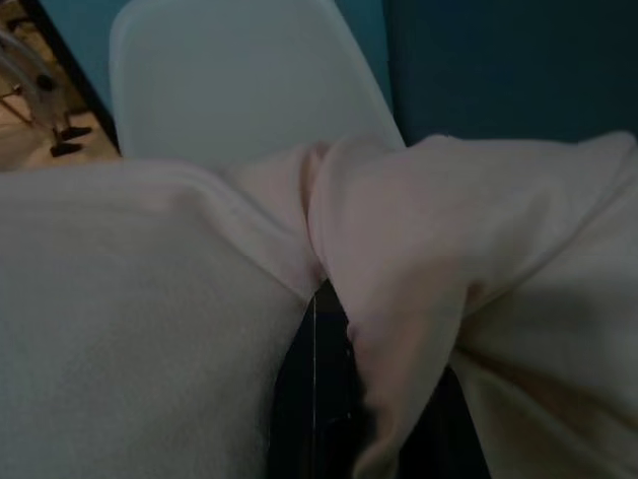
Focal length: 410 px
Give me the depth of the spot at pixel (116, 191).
4.7 inches.

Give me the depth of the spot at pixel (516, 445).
3.5 inches.

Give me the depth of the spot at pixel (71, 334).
3.0 inches.

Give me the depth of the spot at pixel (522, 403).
3.4 inches.

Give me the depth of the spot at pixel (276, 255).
4.3 inches.

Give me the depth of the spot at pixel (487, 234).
3.1 inches.

